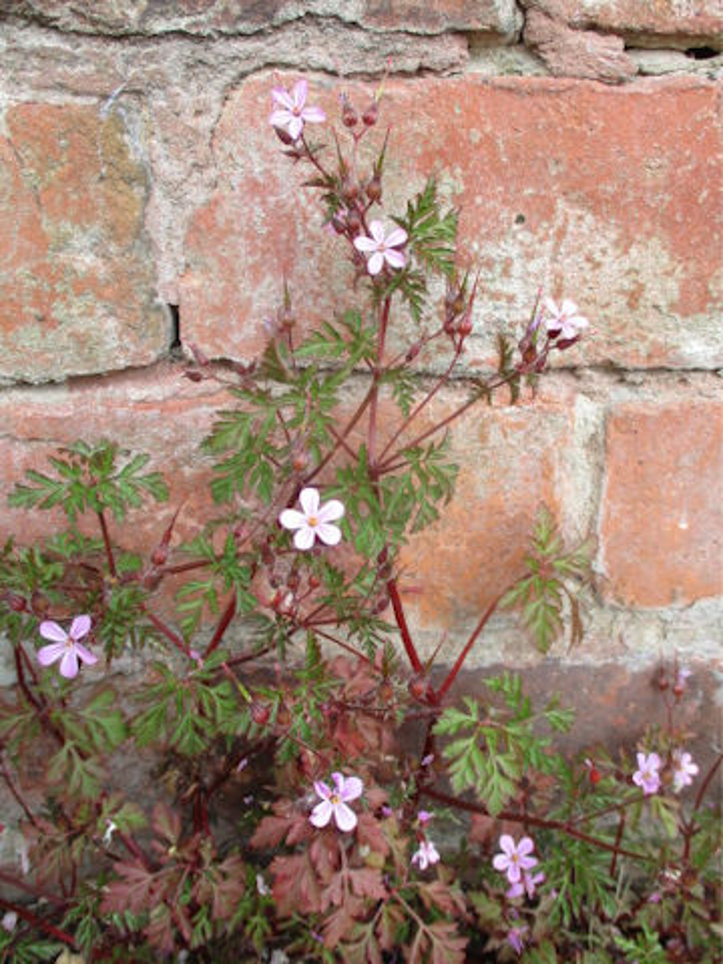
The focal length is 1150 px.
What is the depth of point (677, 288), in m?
0.294
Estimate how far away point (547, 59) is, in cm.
27.7
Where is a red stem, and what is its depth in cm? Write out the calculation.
Location: (533, 822)
Edge pixels: (422, 790), (653, 858)
Apparent size = √((653 - 422)² + (858 - 790)²) = 241 px
Actual size ≈ 6.1 cm
Depth = focal length · actual size / apparent size = 1150 · 6.1 / 241 = 29.1 cm
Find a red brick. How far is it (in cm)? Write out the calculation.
Location: (487, 507)
Edge pixels: (428, 631), (551, 392)
Apparent size = √((551 - 428)² + (631 - 392)²) = 269 px
Actual size ≈ 7.2 cm
Depth = focal length · actual size / apparent size = 1150 · 7.2 / 269 = 30.8 cm
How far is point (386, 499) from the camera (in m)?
0.263
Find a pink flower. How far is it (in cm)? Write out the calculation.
Location: (314, 519)
Edge pixels: (280, 517), (338, 527)
Apparent size = √((338 - 280)² + (527 - 517)²) = 59 px
Actual size ≈ 1.3 cm
Depth = focal length · actual size / apparent size = 1150 · 1.3 / 59 = 25.3 cm
